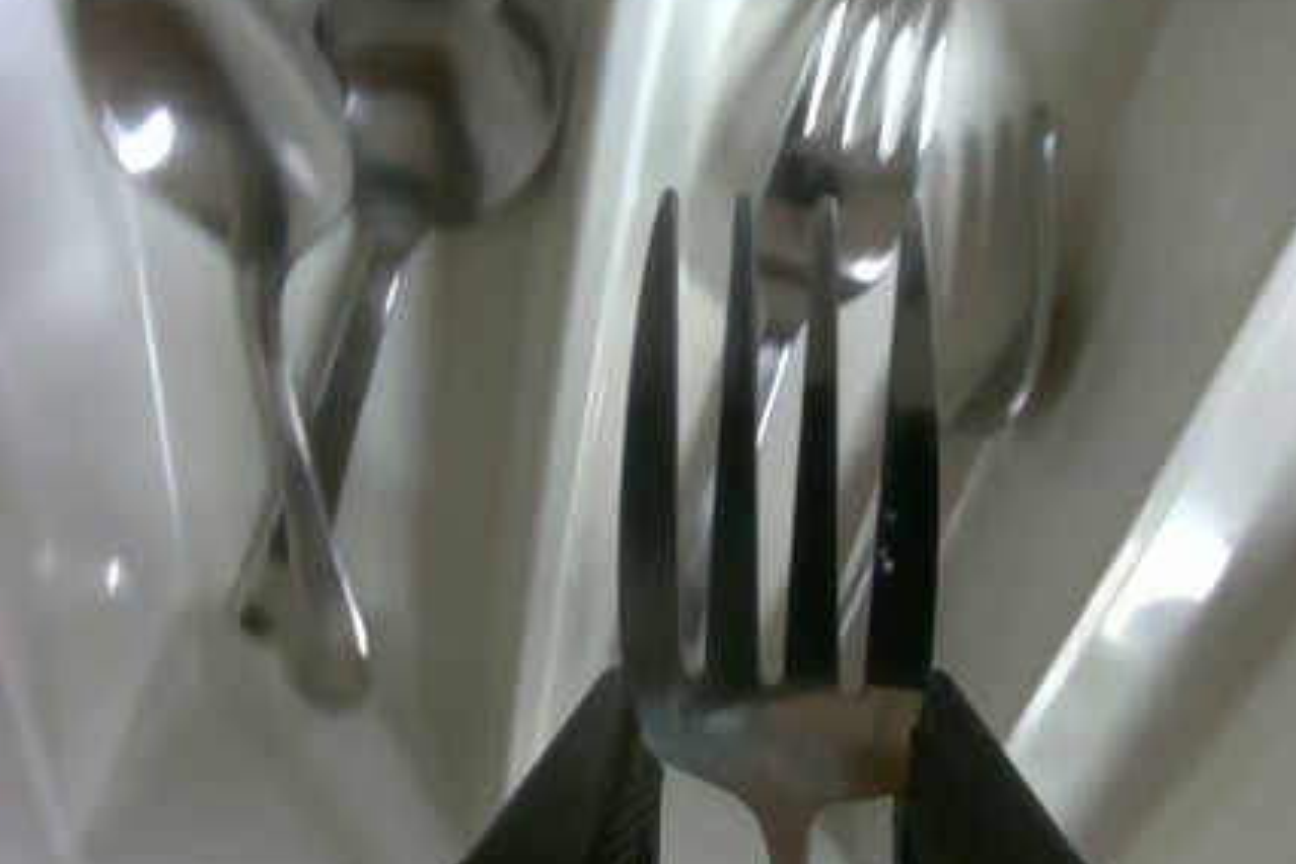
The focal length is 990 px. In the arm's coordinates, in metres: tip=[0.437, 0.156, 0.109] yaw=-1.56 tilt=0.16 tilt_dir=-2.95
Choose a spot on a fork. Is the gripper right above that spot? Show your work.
Fork: at (798, 740)
Spot straight below the gripper: (764, 714)
Offset right in the picture ≈ 0.003 m
Offset up in the picture ≈ 0.001 m
Picture right, in the arm's axes = (cos(yaw), sin(yaw)) = (cos(-1.56), sin(-1.56)) = (0.011, -1.000)
Picture up, in the arm's axes = (-sin(yaw), cos(yaw)) = (1.000, 0.011)
Move = offset right × picture right + offset up × picture up = 0.003 × (0.011, -1.000) + 0.001 × (1.000, 0.011) = (0.001, -0.003) m
New position = tip + move = (0.437, 0.156) + (0.001, -0.003) = (0.438, 0.153) m
Length of the move = √(0.001² + (-0.003)²) = 0.003 m
Lined up (within 0.02 m)? 0.003 < 0.02, so yes
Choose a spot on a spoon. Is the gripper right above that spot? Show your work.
Spoon: at (211, 92)
Spot straight below the gripper: (764, 714)
Offset right in the picture ≈ -0.086 m
Offset up in the picture ≈ 0.030 m
Picture right, in the arm's axes = (cos(yaw), sin(yaw)) = (cos(-1.56), sin(-1.56)) = (0.011, -1.000)
Picture up, in the arm's axes = (-sin(yaw), cos(yaw)) = (1.000, 0.011)
Move = offset right × picture right + offset up × picture up = -0.086 × (0.011, -1.000) + 0.030 × (1.000, 0.011) = (0.029, 0.086) m
New position = tip + move = (0.437, 0.156) + (0.029, 0.086) = (0.466, 0.242) m
Length of the move = √(0.029² + 0.086²) = 0.091 m
Lined up (within 0.02 m)? 0.091 ≥ 0.02, so no
